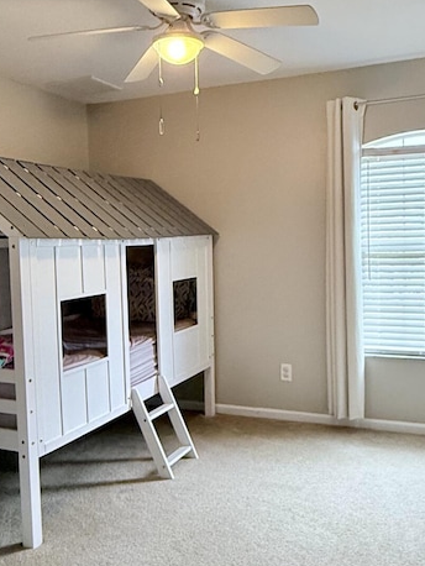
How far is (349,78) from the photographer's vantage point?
3990mm

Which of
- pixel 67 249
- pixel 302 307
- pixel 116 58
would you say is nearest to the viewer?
pixel 67 249

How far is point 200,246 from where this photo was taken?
171 inches

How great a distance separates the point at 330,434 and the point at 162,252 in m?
1.76

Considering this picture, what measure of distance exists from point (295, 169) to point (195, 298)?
4.01 ft

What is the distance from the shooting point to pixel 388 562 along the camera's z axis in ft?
8.07

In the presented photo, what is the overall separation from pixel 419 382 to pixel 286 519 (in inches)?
63.4

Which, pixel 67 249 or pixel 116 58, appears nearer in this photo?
pixel 67 249

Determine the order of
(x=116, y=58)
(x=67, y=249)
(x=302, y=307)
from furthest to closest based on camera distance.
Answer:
1. (x=302, y=307)
2. (x=116, y=58)
3. (x=67, y=249)

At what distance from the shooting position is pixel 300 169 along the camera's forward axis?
165 inches

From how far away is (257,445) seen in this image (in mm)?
3885

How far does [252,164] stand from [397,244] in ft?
4.03

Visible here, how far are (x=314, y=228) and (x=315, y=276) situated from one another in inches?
14.0

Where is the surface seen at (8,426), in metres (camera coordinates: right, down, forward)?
(-0.98, 0.69, 2.74)

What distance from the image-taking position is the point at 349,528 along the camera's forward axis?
276cm

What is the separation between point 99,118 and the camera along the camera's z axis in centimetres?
481

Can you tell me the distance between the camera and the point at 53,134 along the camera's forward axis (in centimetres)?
446

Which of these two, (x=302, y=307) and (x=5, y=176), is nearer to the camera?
(x=5, y=176)

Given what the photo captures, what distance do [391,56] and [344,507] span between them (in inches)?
111

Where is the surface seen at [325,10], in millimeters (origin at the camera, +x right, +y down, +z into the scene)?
(584, -1407, 2918)

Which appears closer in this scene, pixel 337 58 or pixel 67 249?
pixel 67 249

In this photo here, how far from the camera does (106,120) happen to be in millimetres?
4784

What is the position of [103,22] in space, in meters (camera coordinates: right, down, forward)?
(-0.58, -1.38, 3.02)
